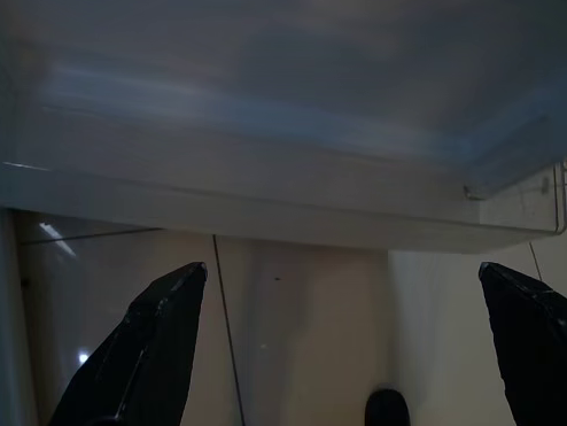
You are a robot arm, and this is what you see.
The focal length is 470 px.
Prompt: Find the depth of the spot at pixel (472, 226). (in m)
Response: Approximately 0.398m.

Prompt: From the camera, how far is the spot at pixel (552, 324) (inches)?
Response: Estimated at 3.1in.

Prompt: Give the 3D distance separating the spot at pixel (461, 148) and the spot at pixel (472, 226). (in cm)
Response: It comes to 10.1cm.

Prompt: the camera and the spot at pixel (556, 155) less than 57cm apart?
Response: yes

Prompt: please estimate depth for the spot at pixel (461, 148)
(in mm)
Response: Depth: 462mm.

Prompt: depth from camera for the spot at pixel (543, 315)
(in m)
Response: Roughly 0.080m.

